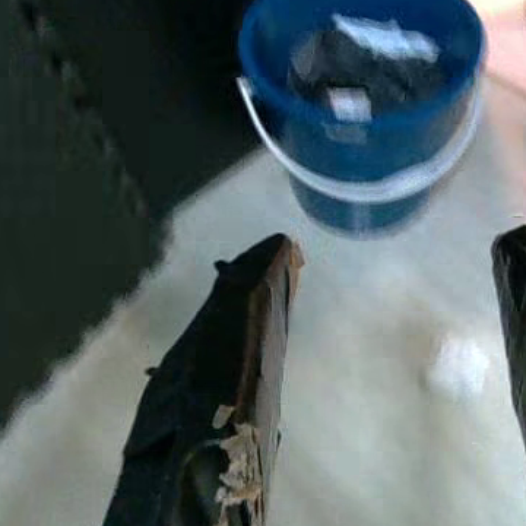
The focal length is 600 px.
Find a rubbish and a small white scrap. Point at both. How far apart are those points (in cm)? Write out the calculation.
Rubbish: at (363, 69), depth ≈ 75.0 cm
Small white scrap: at (386, 40), depth ≈ 74.5 cm
Offset across the image ≈ 4.6 cm
Depth offset = 75.0 - 74.5 = 0.5 cm
Straight-line distance = √(offset across the image² + depth offset²) = √(4.6² + 0.5²) = 4.6 cm
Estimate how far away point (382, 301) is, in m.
0.778
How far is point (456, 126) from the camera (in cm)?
68.6
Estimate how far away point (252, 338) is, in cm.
7.5
